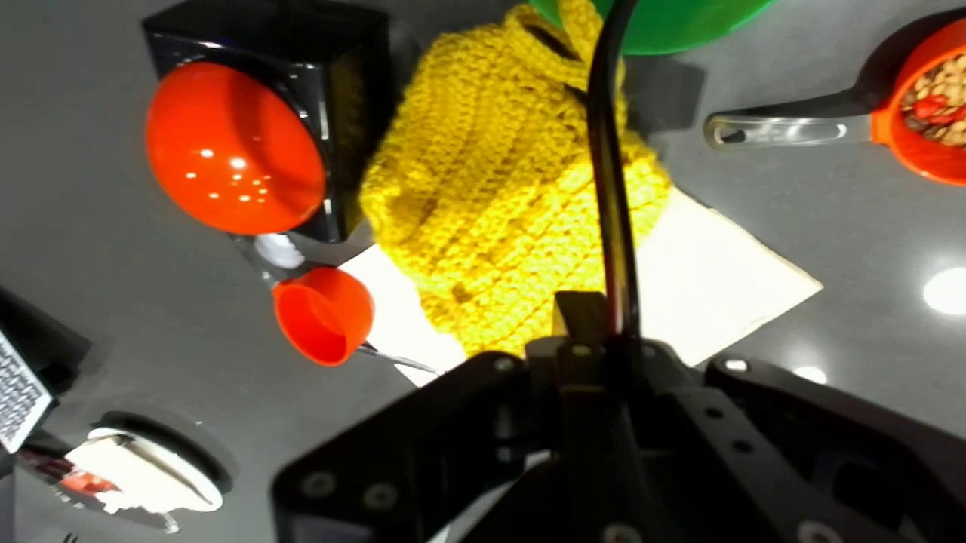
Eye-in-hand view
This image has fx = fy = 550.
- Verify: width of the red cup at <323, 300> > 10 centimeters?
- no
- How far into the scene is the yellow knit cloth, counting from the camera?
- 29.8 centimeters
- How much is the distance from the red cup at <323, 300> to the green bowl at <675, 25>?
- 29.5 centimeters
